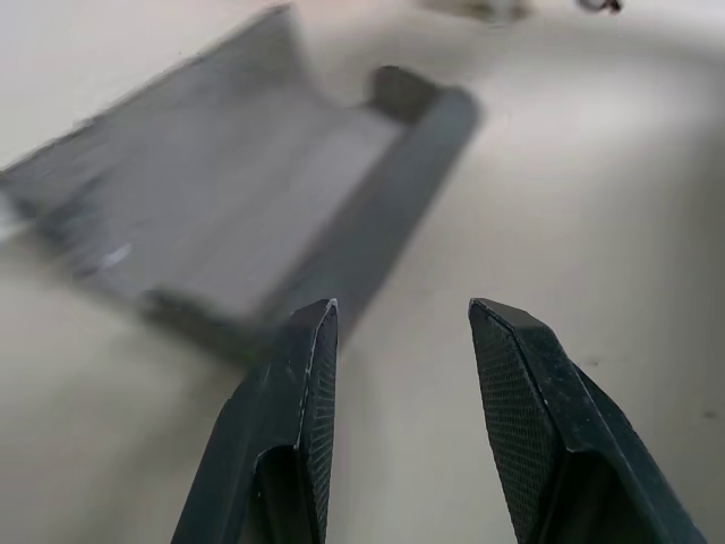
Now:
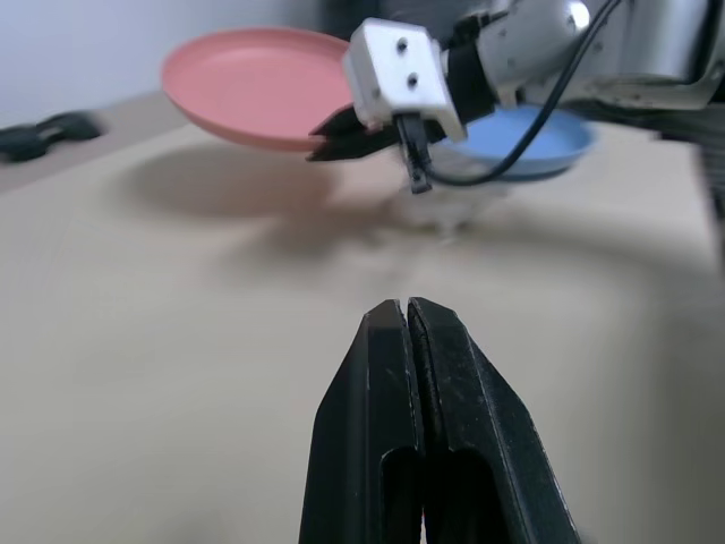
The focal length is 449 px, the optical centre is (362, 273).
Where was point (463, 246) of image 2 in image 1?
[516, 29]
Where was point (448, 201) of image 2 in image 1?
out of view
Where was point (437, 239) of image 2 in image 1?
[490, 20]
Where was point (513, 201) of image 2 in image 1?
out of view
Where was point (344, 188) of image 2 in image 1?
out of view
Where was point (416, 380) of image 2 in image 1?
on the gripper
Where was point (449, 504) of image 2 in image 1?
on the gripper
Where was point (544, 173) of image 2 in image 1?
out of view
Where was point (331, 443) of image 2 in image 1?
on the gripper
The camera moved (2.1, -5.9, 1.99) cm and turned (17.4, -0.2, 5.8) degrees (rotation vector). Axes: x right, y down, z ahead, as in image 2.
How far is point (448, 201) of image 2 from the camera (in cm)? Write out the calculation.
In image 1: out of view, so can't triangulate
Depth by eye ≈ 36.8 cm
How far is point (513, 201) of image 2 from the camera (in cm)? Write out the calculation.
In image 1: out of view, so can't triangulate
Depth by eye ≈ 36.7 cm
